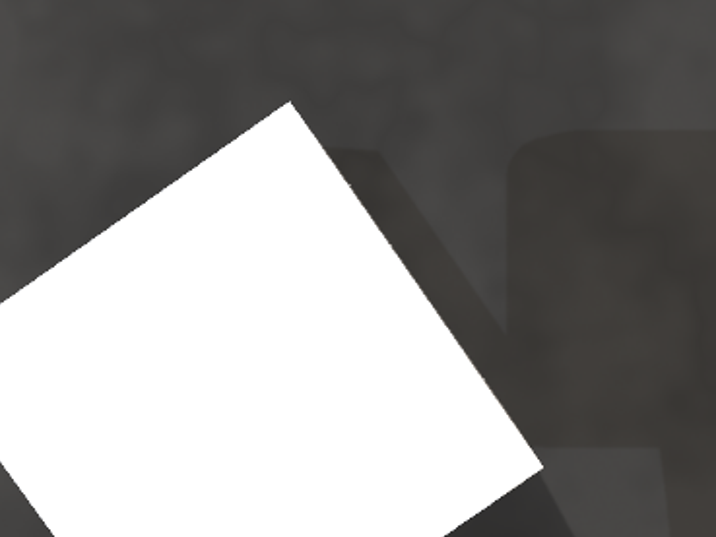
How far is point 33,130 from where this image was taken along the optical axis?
0.585 ft

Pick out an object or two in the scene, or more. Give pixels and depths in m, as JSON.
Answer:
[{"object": "block", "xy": [235, 408], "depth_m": 0.127}]

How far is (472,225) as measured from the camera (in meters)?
0.176

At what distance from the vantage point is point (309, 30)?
176 millimetres

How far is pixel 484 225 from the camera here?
176 mm

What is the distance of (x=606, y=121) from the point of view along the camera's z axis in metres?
0.175

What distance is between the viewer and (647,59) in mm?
174

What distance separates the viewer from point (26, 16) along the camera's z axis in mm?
178

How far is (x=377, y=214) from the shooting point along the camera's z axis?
0.578 feet
